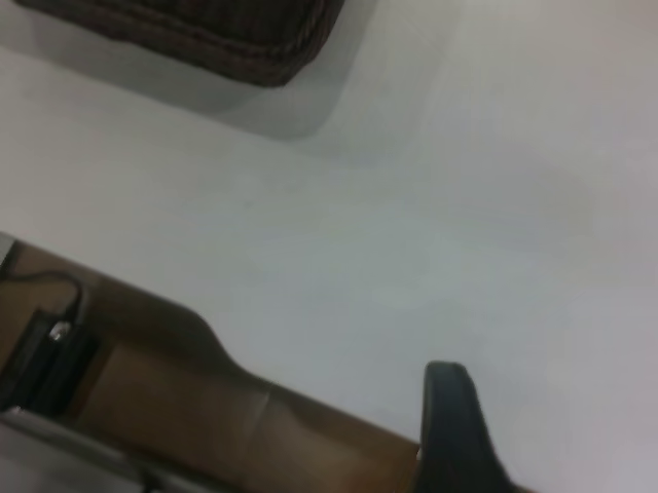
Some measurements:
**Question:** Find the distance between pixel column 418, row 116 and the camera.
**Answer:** About 0.471 metres

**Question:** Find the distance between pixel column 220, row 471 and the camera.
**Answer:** About 1.293 metres

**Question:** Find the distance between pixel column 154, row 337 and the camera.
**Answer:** About 1.370 metres

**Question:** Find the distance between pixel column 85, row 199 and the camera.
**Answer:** About 0.458 metres

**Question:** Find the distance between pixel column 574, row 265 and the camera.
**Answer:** About 0.440 metres

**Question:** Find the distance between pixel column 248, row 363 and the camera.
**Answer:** About 0.426 metres

